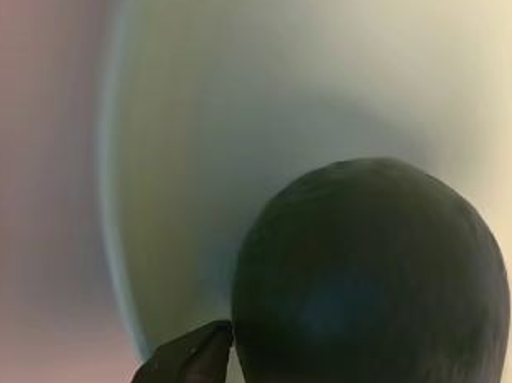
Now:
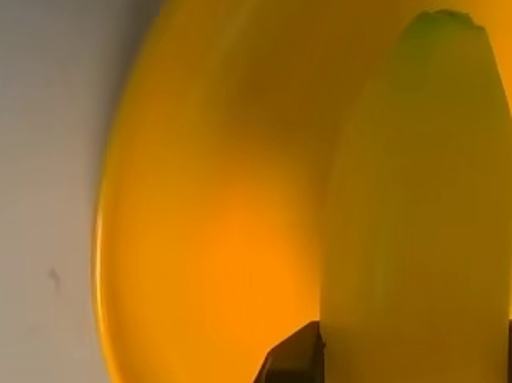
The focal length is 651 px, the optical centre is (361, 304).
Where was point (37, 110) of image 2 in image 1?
out of view
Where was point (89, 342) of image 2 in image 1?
out of view
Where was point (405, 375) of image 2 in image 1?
out of view
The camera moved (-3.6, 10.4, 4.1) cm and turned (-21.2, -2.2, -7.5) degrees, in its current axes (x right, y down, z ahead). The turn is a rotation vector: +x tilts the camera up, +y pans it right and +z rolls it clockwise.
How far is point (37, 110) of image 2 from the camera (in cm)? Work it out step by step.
Match in image 1: out of view, so can't triangulate
Estimated depth ≈ 12.1 cm
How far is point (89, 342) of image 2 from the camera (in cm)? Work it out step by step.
Match in image 1: out of view, so can't triangulate
Estimated depth ≈ 15.0 cm
